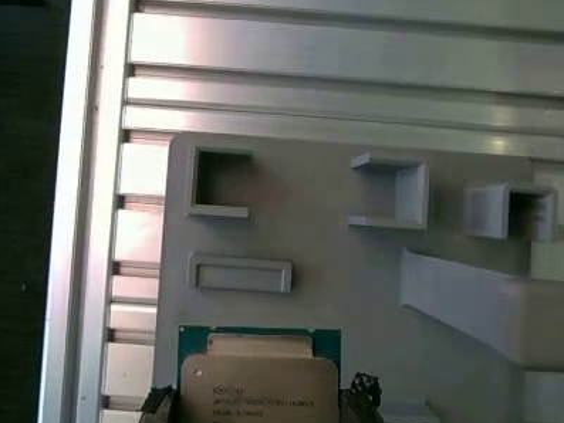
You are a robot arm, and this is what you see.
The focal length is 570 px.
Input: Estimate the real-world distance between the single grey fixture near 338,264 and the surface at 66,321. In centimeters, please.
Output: That's roughly 16.5 centimeters.
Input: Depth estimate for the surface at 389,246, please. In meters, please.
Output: The surface at 389,246 sits about 0.340 meters away.
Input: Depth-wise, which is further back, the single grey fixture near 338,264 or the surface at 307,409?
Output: The farther one is the single grey fixture near 338,264.
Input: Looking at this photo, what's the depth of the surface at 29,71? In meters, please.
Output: Its depth is about 1.117 meters.
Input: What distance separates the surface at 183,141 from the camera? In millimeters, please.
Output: 328 millimeters or so.
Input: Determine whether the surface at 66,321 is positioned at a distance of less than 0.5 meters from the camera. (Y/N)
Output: Y.
